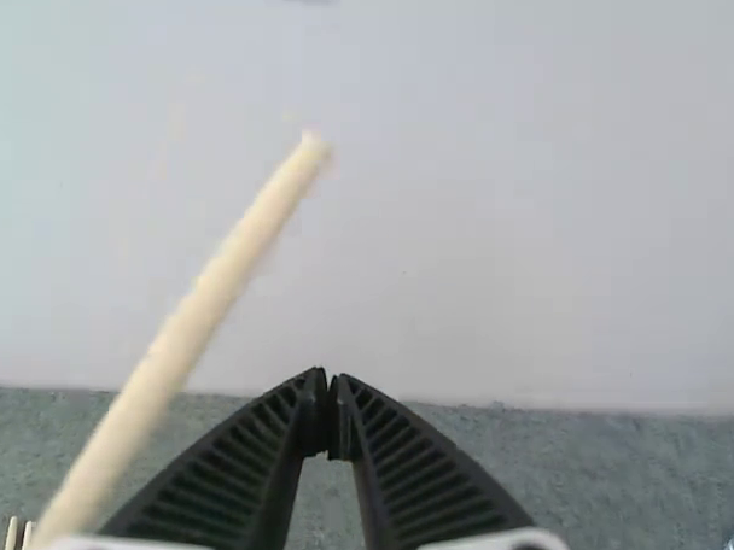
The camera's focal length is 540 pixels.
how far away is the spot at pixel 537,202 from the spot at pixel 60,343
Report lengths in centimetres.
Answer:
44.5cm
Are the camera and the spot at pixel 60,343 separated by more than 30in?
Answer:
no
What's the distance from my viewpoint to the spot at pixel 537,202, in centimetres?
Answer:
43.4cm
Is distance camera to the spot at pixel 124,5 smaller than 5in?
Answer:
no
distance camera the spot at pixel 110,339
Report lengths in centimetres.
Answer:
51.2cm
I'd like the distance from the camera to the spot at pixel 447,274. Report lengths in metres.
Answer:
0.477m
